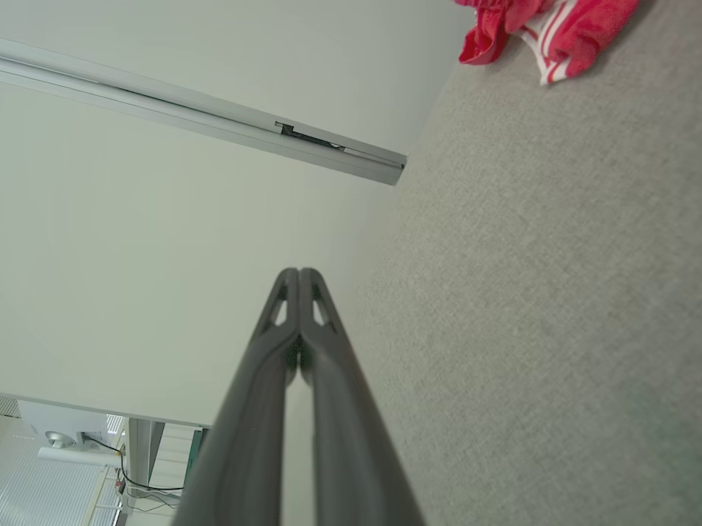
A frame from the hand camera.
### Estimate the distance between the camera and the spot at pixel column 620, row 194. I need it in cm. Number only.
16.3

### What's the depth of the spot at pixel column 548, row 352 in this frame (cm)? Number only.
17.8

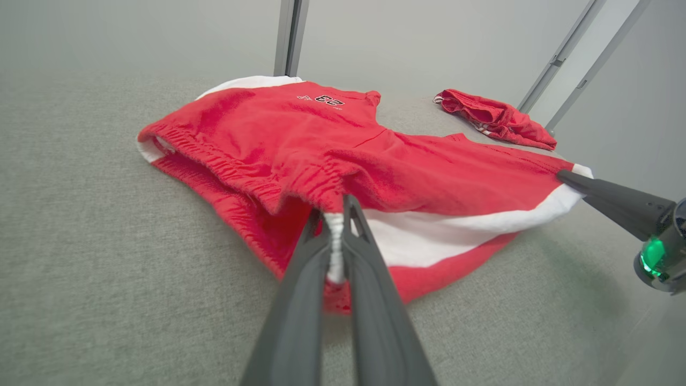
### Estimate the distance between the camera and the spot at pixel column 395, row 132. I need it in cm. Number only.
31.4

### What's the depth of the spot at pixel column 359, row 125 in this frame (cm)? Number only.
30.9

